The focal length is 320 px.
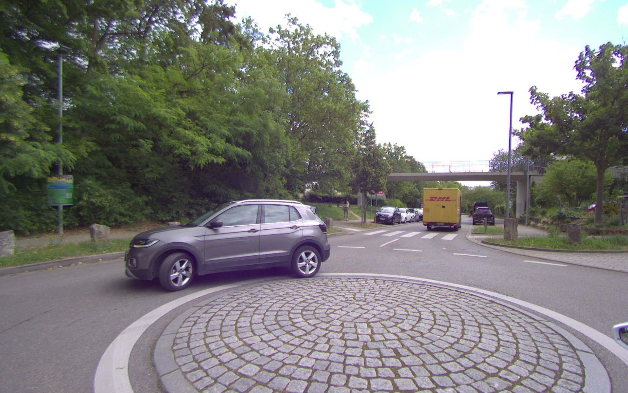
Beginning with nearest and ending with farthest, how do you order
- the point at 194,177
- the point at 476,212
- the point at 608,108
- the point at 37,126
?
the point at 37,126 < the point at 608,108 < the point at 194,177 < the point at 476,212

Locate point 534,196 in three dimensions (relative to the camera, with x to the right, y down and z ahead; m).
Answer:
(21.77, -0.28, 32.06)

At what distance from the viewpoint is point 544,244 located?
36.9ft

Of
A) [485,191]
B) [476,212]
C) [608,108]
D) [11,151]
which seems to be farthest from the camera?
[485,191]

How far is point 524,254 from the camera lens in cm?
995

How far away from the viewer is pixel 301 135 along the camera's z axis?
29.1 meters

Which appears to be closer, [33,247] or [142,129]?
[33,247]

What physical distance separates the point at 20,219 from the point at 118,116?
4324 millimetres

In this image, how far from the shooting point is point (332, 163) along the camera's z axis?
85.4 ft

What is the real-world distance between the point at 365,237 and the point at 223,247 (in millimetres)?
9084

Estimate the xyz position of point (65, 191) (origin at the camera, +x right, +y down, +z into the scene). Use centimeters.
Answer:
(-860, -25, 1105)

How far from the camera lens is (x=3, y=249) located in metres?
7.17

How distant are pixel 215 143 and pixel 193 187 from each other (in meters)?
4.61

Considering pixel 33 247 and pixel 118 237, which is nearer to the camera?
pixel 33 247

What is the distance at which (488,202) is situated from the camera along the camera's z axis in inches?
2907

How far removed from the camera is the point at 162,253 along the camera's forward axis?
5.68 metres

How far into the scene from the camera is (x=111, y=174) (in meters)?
15.6

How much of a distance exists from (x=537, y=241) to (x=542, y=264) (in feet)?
12.4

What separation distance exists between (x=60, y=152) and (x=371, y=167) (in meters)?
17.2

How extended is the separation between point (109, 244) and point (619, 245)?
1563 centimetres

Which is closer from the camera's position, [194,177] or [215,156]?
[215,156]

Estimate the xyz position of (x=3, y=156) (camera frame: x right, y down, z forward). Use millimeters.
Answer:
(-8800, -1138, 9054)

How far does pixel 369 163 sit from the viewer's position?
76.7ft
